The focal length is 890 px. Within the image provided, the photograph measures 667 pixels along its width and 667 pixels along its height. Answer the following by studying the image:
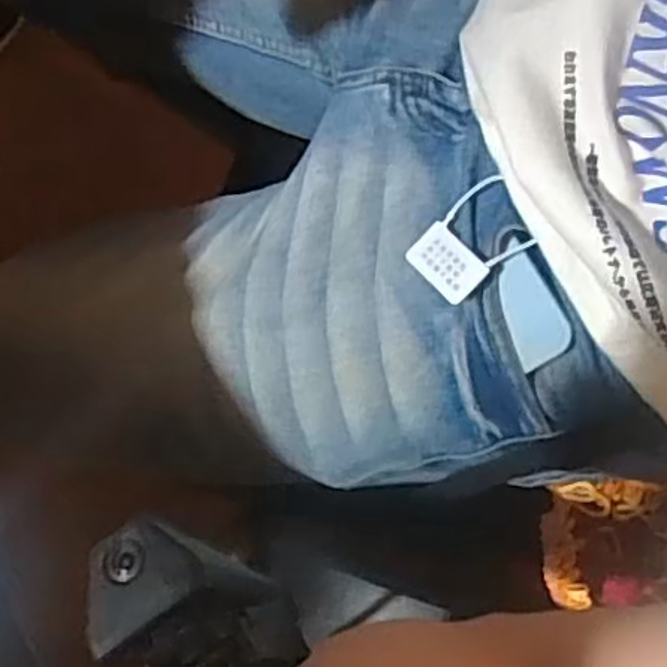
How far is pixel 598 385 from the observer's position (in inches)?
18.03

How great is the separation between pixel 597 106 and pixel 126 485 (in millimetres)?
361

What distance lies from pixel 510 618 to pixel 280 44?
1.196 ft

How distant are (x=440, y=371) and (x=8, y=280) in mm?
305

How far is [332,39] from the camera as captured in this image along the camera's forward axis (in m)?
0.53

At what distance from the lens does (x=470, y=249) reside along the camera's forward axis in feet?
1.46

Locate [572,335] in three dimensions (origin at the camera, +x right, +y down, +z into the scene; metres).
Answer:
(0.122, 0.001, 0.448)

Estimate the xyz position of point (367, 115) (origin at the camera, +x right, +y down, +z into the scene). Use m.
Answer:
(0.019, -0.122, 0.493)

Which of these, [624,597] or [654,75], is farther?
[624,597]

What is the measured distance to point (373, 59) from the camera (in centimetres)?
49.8

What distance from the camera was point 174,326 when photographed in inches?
22.36

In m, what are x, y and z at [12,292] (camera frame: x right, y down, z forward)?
(-0.201, -0.028, 0.597)

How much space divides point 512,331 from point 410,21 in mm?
190

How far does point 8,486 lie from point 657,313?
38.6 centimetres

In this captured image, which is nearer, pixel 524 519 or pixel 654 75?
pixel 654 75

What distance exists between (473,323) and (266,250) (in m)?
0.12

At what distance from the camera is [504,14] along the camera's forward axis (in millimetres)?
399

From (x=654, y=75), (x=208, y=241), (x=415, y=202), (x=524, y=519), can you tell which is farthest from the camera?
(x=524, y=519)

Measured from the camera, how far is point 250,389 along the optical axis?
1.630 ft

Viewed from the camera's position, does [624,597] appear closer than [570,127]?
No

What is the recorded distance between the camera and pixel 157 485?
57.8cm

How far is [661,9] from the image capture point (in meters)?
0.38

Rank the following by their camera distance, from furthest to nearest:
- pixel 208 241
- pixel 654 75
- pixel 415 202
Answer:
pixel 208 241 → pixel 415 202 → pixel 654 75
